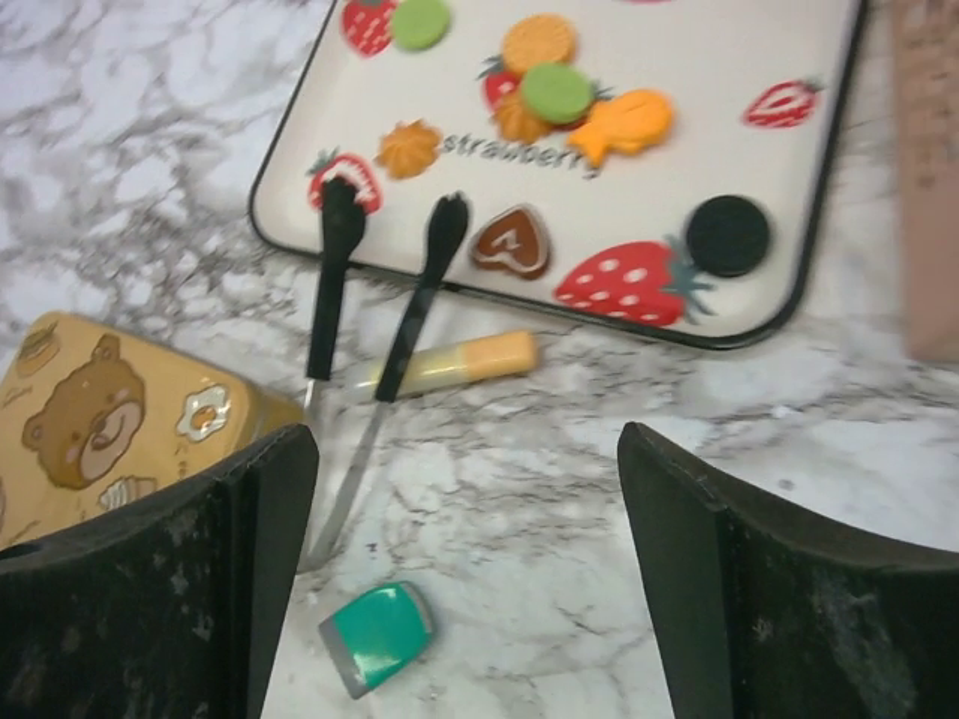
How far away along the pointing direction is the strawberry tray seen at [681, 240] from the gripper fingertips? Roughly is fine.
19 centimeters or so.
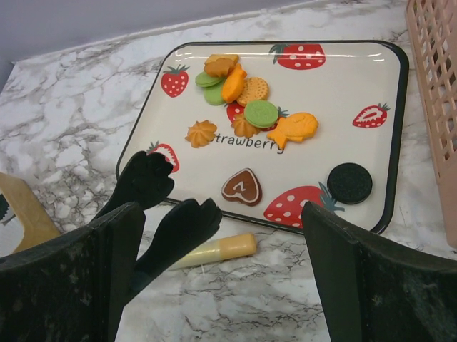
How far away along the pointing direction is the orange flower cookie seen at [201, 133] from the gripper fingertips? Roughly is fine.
21 centimeters or so.
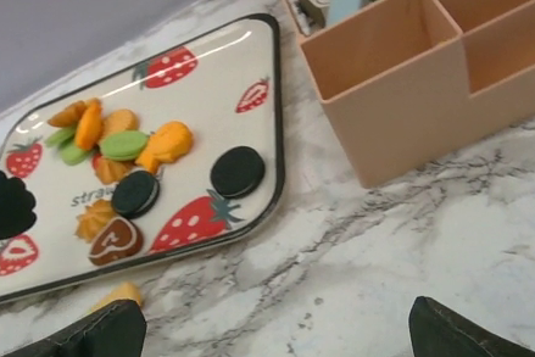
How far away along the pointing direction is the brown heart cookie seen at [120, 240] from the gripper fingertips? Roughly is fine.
18 centimeters or so.
